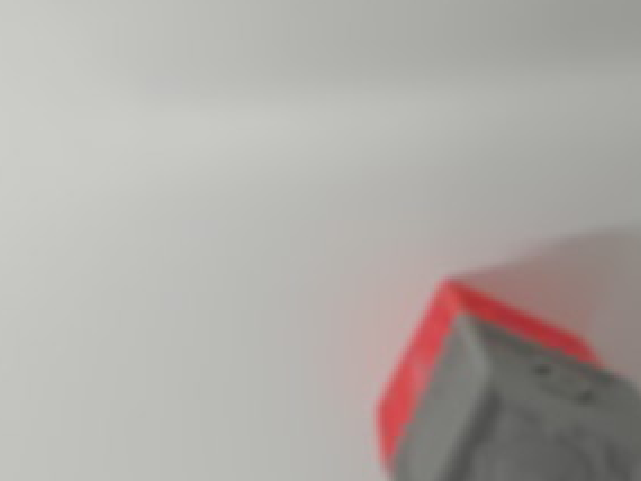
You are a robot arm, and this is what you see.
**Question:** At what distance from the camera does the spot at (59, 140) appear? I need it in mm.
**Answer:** Roughly 373mm

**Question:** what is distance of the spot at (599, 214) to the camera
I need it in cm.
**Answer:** Roughly 37.8cm

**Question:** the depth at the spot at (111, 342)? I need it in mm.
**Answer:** Roughly 387mm

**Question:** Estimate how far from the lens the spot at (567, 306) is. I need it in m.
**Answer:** Roughly 0.385m

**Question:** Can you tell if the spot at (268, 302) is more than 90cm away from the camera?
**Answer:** Nope

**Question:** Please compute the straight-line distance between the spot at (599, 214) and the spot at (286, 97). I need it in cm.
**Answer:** Roughly 11.0cm

